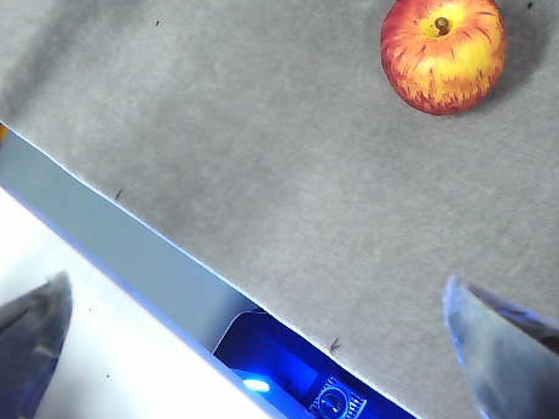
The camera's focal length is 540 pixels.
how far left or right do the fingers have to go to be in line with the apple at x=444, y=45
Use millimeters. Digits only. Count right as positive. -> 99
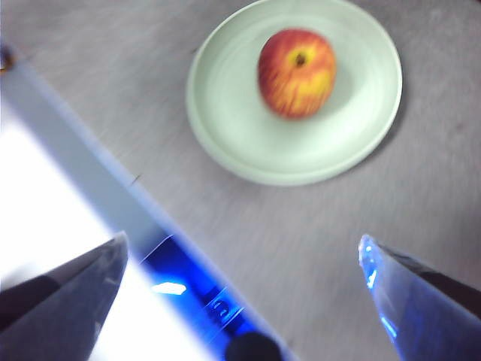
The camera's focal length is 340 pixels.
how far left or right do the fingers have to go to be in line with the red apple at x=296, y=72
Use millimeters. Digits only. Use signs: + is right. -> 41
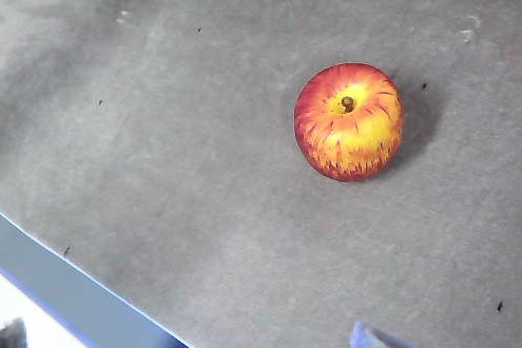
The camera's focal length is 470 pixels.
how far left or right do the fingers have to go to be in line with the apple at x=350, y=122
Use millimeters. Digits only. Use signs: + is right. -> 99
